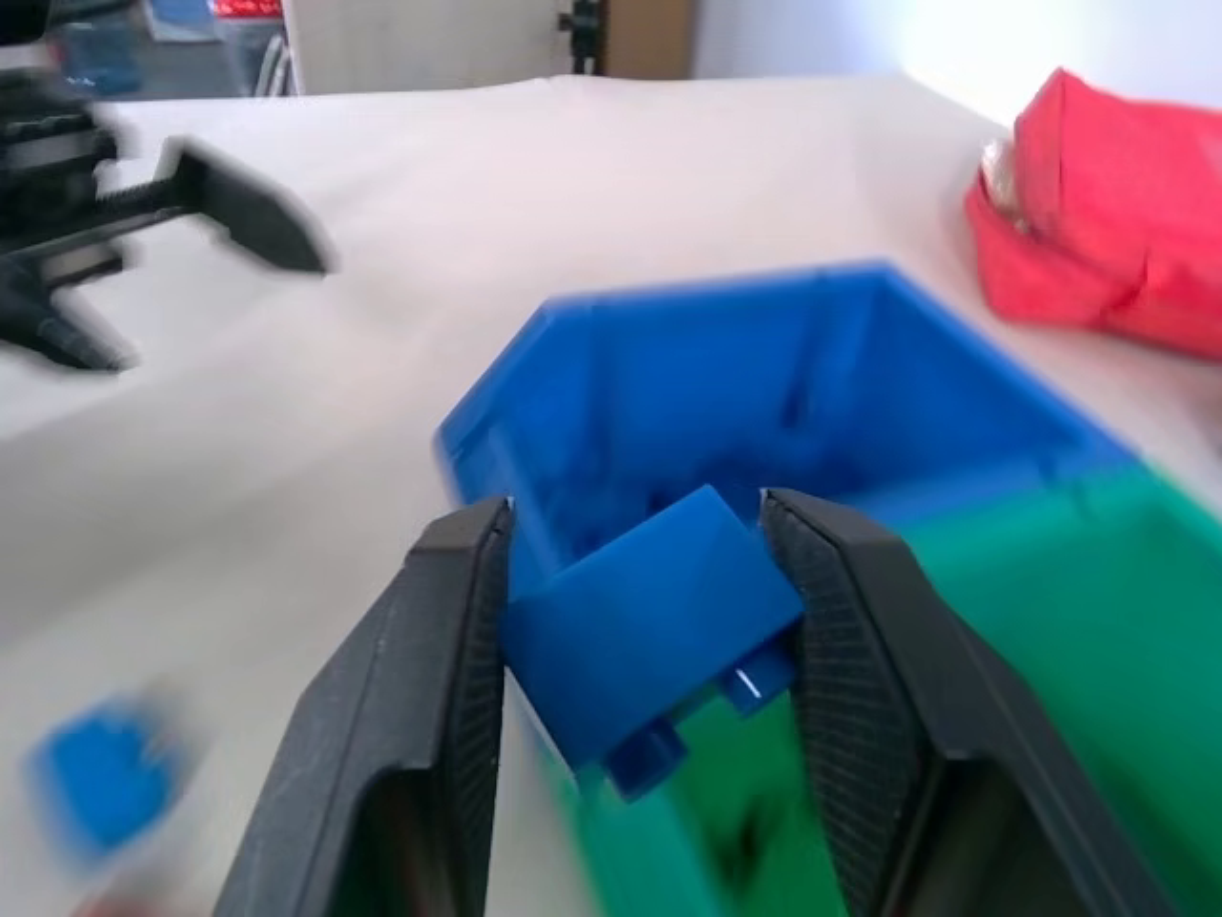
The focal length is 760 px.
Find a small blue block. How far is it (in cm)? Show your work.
Location: (104, 768)
Edges: (80, 719), (138, 834)
Size in the image = √((138 - 80)² + (834 - 719)²) = 129 px
True size ≈ 3.4 cm
Distance = focal length · true size / size in the image = 760 · 3.4 / 129 = 20.0 cm
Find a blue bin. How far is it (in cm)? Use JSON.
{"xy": [825, 383], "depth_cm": 29.2}
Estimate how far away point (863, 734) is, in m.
0.066
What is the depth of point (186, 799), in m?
0.202
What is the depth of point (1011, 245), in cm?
43.8
